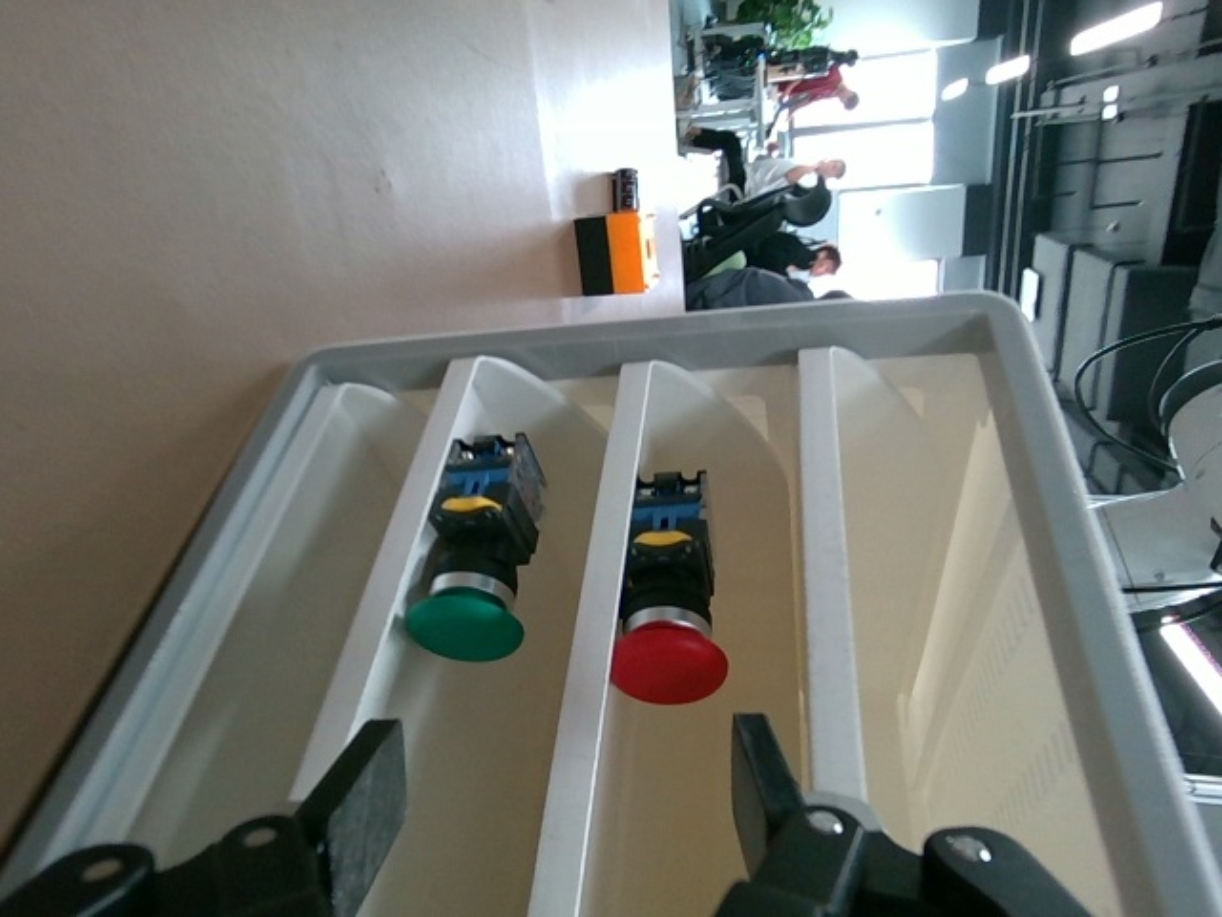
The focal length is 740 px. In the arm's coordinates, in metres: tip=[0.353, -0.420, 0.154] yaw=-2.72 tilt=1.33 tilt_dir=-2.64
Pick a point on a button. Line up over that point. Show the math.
Button: pixel (667, 640)
Where the gripper would land: (11, 699)
Gap right in the picture ≈ 0.059 m
Gap up in the picture ≈ 0.010 m
Picture right, in the arm's axes = (cos(yaw), sin(yaw)) = (cos(-2.72), sin(-2.72)) = (-0.912, -0.409)
Picture up, in the arm's axes = (-sin(yaw), cos(yaw)) = (0.409, -0.912)
Move = gap right · picture right + gap up · picture up = 0.059 · (-0.912, -0.409) + 0.010 · (0.409, -0.912) = (-0.050, -0.033) m
Target = tip + move = (0.353, -0.420) + (-0.050, -0.033) = (0.303, -0.453) m
Length of the move = √((-0.050)² + (-0.033)²) = 0.060 m
Lined up before moving (within 0.02 m)? 0.060 ≥ 0.02, so no
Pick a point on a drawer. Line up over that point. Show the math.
Drawer: pixel (1032, 381)
Where the gripper would land: (11, 699)
Gap right in the picture ≈ 0.104 m
Gap up in the picture ≈ 0.086 m
Picture right, in the arm's axes = (cos(yaw), sin(yaw)) = (cos(-2.72), sin(-2.72)) = (-0.912, -0.409)
Picture up, in the arm's axes = (-sin(yaw), cos(yaw)) = (0.409, -0.912)
Move = gap right · picture right + gap up · picture up = 0.104 · (-0.912, -0.409) + 0.086 · (0.409, -0.912) = (-0.060, -0.121) m
Target = tip + move = (0.353, -0.420) + (-0.060, -0.121) = (0.293, -0.541) m
Length of the move = √((-0.060)² + (-0.121)²) = 0.135 m
Lined up before moving (within 0.02 m)? 0.135 ≥ 0.02, so no
